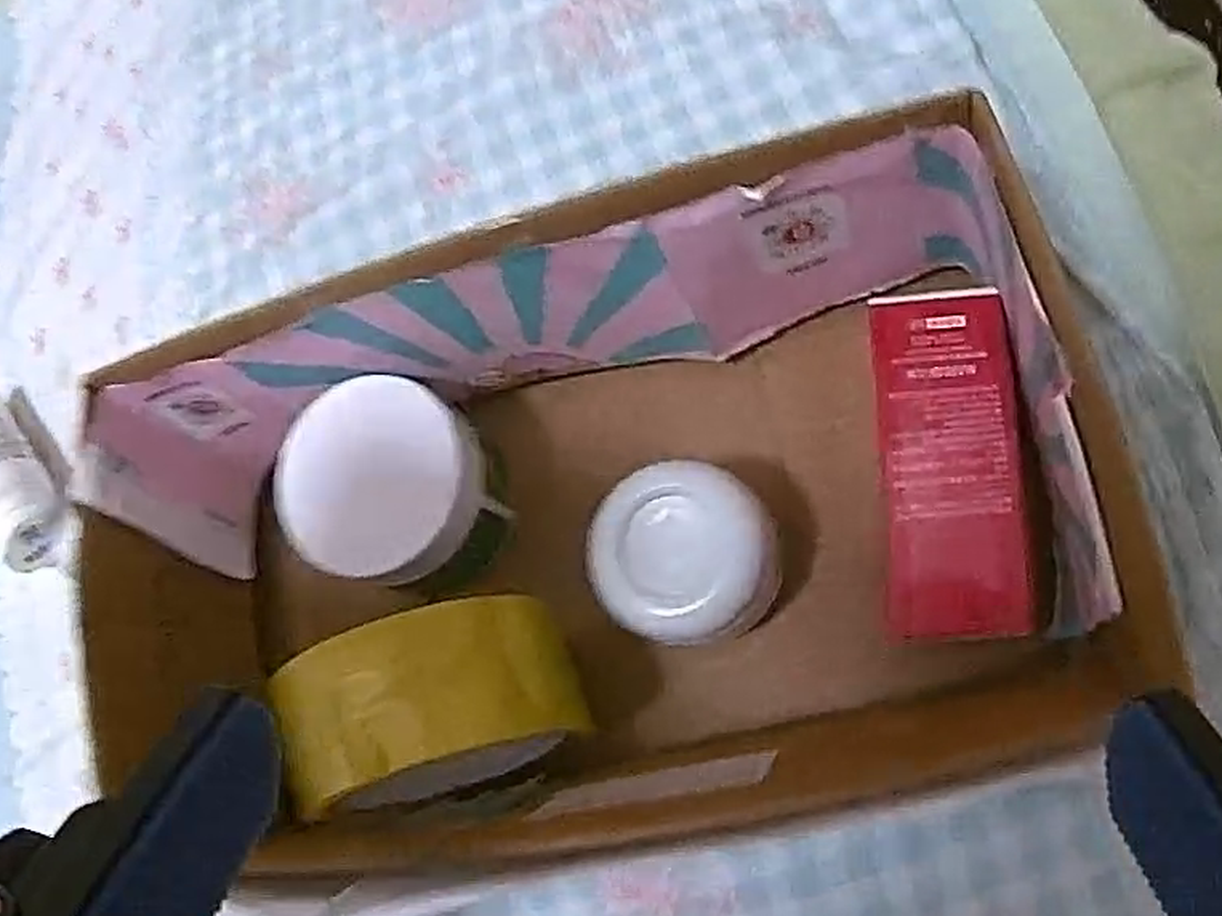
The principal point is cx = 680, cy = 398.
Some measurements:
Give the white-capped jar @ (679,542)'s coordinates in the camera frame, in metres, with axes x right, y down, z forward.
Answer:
(-0.002, 0.037, 0.290)
